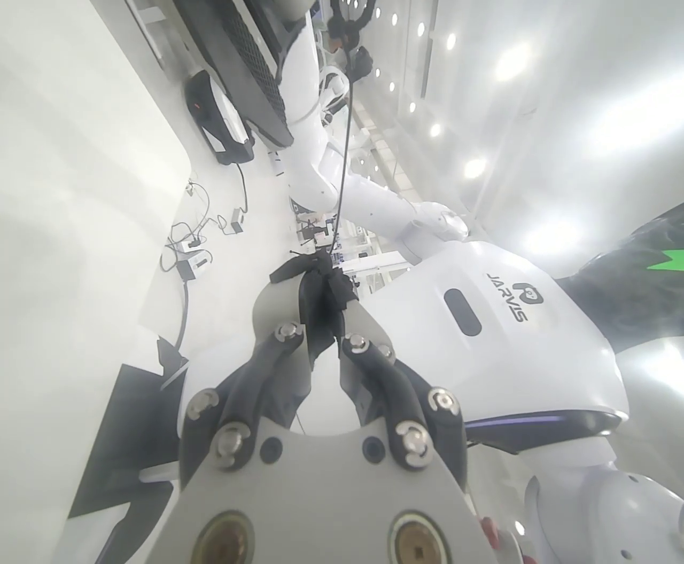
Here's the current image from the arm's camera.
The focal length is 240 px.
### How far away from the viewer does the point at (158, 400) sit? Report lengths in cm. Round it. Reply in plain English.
Roughly 67 cm.

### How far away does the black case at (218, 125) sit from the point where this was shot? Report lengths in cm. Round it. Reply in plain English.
The depth is 204 cm.

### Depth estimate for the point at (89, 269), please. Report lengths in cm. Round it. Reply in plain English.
32 cm or so.

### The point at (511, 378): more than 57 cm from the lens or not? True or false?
false

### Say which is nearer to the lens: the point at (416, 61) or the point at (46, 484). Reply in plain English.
Going with the point at (46, 484).

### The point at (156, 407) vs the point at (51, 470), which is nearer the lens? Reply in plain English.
The point at (51, 470) sits closer.

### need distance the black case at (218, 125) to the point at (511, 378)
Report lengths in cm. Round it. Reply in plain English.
I'd say 255 cm.

